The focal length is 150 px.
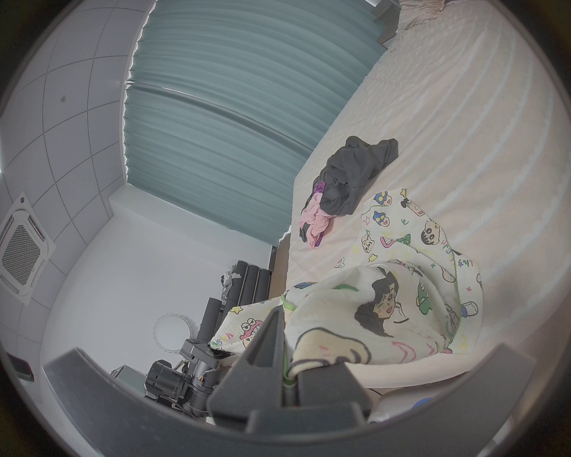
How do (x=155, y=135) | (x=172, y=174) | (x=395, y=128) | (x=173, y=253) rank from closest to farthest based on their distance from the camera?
(x=395, y=128) → (x=155, y=135) → (x=172, y=174) → (x=173, y=253)

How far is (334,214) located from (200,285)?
2.136m

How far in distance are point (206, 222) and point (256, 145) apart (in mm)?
1397

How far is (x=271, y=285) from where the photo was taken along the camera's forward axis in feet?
7.004

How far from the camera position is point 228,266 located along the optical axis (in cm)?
224.1

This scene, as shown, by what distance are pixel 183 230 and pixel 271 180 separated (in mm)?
1430

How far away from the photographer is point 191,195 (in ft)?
6.485

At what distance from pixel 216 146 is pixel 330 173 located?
59.80 inches

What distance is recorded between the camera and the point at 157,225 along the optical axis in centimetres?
179.8

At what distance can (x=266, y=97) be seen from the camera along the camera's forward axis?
1.152 meters

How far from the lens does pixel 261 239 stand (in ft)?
8.215

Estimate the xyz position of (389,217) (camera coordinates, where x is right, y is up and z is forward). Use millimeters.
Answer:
(248, 27, 323)

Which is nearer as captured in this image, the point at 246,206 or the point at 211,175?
the point at 211,175

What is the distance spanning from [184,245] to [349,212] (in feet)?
7.506

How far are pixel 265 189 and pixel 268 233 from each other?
77.4cm

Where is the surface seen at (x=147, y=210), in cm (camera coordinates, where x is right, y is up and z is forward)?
(-205.0, 27.8, 180.2)

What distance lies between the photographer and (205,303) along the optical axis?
5.984ft

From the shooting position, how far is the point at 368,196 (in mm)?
427

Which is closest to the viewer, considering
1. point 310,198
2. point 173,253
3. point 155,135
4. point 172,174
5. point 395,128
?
point 395,128

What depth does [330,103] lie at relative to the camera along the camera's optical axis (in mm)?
1149

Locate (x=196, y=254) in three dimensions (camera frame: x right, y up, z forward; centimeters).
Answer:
(-134.2, -39.2, 211.8)

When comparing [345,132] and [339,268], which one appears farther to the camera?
[345,132]

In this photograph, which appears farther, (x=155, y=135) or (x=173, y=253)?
(x=173, y=253)
